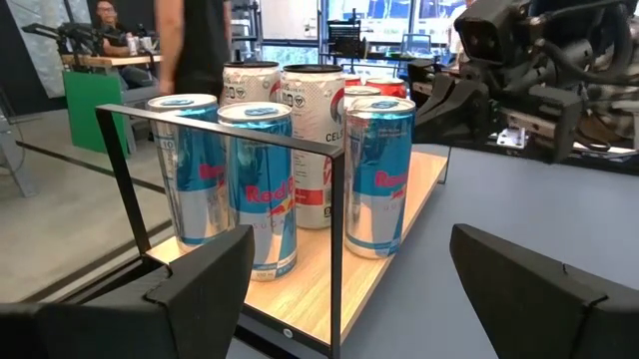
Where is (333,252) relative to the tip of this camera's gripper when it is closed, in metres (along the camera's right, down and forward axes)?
(-0.004, 0.019, 0.066)

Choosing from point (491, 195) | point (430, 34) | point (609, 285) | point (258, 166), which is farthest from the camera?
point (430, 34)

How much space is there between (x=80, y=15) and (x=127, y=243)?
10.654 feet

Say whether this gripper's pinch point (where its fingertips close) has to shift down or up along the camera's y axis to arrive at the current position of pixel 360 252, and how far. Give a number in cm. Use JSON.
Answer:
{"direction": "down", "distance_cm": 4.4}

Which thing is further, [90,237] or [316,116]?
[90,237]

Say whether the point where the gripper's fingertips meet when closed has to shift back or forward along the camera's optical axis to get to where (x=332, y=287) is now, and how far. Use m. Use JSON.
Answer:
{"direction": "forward", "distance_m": 0.078}

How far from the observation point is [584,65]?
0.289 m

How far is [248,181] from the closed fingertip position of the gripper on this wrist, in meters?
0.132

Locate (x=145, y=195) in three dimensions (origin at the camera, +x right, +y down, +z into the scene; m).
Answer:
(-1.284, 0.090, 2.329)

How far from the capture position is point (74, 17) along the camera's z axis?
11.839 ft

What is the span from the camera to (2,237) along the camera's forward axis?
1.933 metres

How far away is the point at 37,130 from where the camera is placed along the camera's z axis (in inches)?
149.47

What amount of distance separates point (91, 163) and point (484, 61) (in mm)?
3639

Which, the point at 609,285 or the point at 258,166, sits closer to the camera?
the point at 609,285

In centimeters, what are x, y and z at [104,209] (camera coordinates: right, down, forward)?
(-154.2, 18.7, 226.4)

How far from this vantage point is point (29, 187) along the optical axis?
2570mm

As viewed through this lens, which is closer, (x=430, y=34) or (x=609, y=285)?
(x=609, y=285)

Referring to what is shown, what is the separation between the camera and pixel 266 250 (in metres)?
0.249

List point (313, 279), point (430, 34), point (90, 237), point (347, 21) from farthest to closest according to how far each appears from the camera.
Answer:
point (347, 21) → point (430, 34) → point (90, 237) → point (313, 279)

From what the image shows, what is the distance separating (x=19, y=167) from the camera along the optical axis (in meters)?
2.551

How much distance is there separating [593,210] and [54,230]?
102.40 inches

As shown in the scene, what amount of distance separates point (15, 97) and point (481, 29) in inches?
195.45

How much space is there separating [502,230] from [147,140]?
3.797m

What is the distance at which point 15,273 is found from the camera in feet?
5.374

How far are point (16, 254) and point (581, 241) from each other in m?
2.472

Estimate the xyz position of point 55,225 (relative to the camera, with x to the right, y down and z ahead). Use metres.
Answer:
(-1.730, 0.275, 2.070)

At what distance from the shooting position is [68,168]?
9.696ft
